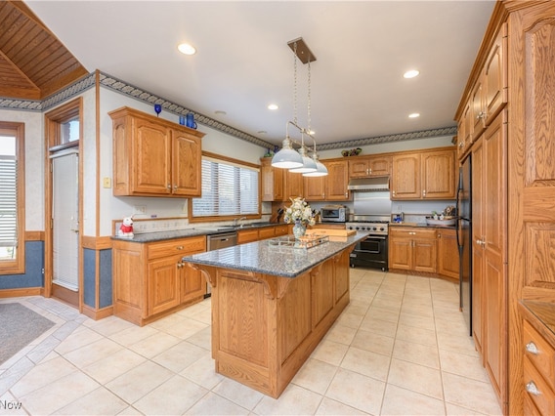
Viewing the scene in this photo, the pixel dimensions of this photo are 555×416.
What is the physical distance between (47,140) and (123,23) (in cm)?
249

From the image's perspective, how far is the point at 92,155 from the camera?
2924mm

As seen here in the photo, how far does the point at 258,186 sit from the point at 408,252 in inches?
129

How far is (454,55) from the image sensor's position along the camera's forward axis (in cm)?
245

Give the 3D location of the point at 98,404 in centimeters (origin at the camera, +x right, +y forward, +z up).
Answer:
(-116, 164, -127)

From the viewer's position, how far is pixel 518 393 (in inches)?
52.7

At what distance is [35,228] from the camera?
358cm

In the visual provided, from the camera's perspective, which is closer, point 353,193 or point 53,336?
point 53,336

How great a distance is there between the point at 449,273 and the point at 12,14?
6.55 metres

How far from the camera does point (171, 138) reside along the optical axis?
10.7ft

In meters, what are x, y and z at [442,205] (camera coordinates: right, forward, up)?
(3.21, 4.89, 0.05)

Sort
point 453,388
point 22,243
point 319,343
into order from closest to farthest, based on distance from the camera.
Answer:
point 453,388 < point 319,343 < point 22,243

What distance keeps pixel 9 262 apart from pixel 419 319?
213 inches

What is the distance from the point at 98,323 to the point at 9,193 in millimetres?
2405

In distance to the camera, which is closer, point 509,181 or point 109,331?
point 509,181

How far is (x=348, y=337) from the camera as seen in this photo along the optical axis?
8.13ft

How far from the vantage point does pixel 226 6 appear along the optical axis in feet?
6.16

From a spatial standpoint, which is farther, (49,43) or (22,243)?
(22,243)

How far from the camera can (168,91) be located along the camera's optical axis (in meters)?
3.28

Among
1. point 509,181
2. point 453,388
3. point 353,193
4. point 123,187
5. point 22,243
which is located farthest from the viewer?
point 353,193

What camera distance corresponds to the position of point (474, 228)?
2.14 m

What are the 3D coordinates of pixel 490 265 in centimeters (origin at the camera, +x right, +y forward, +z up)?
(143, 167, -38)

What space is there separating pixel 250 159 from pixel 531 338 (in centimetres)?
482
